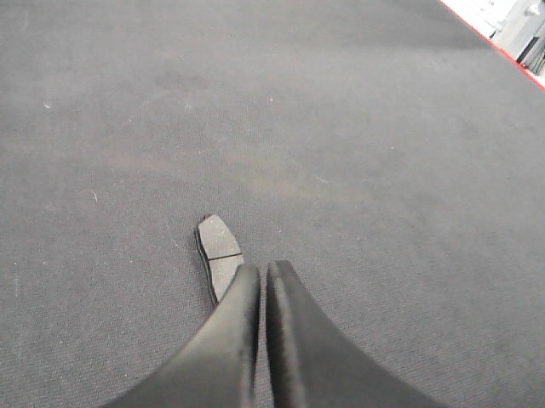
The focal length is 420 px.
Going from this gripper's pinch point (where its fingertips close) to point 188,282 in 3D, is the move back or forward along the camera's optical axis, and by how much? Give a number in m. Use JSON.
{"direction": "forward", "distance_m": 0.253}

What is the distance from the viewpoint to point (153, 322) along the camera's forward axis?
34.2cm

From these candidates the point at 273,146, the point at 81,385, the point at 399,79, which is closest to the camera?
the point at 81,385

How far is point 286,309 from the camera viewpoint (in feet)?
0.289

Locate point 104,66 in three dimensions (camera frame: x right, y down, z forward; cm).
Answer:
(-20.6, -15.5, 54.9)

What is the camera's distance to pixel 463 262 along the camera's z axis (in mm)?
472

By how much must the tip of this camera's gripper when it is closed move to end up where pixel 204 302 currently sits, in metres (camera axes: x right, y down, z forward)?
(-0.050, 0.072, 0.244)

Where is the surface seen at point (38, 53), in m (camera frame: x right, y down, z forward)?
(-0.283, -0.168, 0.535)

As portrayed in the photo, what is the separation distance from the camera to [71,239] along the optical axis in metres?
0.374

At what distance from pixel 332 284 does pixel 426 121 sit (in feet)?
1.200

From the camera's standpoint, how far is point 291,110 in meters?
0.587

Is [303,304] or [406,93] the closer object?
[303,304]

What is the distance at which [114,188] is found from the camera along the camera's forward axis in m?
0.422

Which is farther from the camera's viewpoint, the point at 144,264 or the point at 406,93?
the point at 406,93

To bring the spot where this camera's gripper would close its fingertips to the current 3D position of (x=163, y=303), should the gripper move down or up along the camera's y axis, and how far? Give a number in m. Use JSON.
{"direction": "down", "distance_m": 0.070}

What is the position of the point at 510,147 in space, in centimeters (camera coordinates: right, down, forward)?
(38.9, -6.0, 66.1)

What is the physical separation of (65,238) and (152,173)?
0.362ft

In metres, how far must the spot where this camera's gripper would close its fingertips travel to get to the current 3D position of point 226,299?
0.027

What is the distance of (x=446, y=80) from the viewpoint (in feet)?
2.523

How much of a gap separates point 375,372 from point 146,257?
33.7 centimetres

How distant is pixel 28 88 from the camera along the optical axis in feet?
1.597

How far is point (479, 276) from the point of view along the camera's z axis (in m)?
0.463

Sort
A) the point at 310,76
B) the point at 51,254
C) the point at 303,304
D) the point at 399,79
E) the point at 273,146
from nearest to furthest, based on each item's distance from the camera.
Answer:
the point at 303,304
the point at 51,254
the point at 273,146
the point at 310,76
the point at 399,79

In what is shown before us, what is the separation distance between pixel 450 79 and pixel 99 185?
652mm

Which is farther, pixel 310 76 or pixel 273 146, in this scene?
pixel 310 76

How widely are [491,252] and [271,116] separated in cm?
31.8
